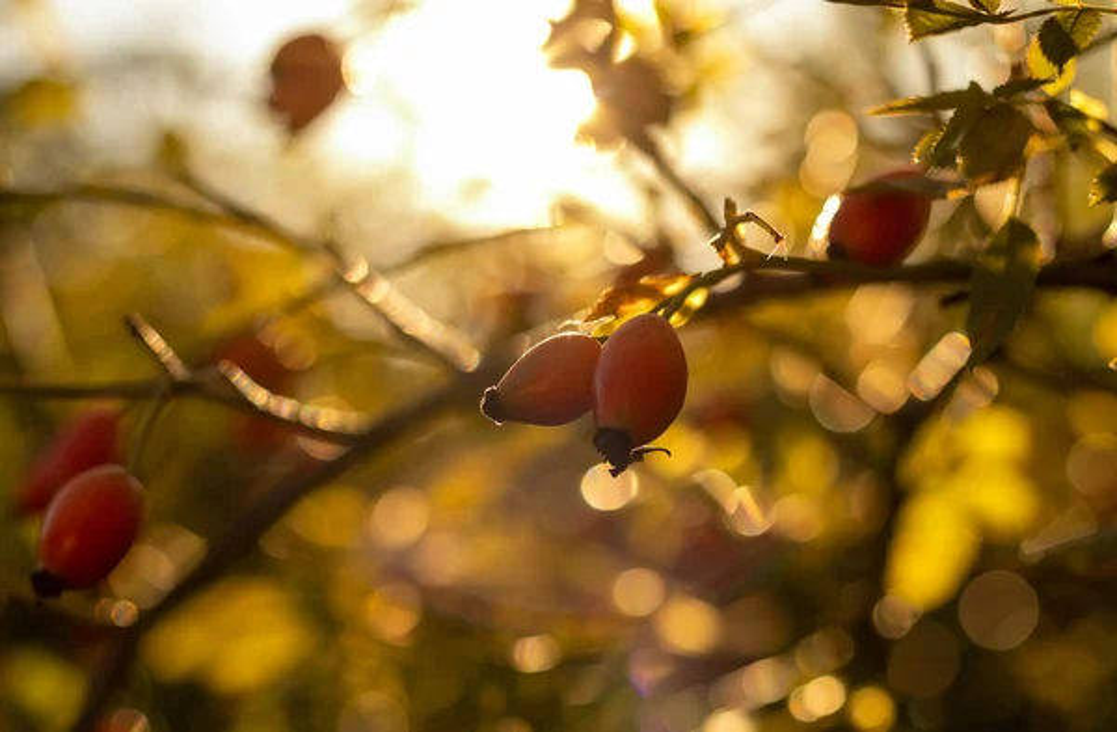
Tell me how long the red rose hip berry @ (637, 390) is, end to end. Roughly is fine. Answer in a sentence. Measured along its longest side, the red rose hip berry @ (637, 390) is about 0.02 m.
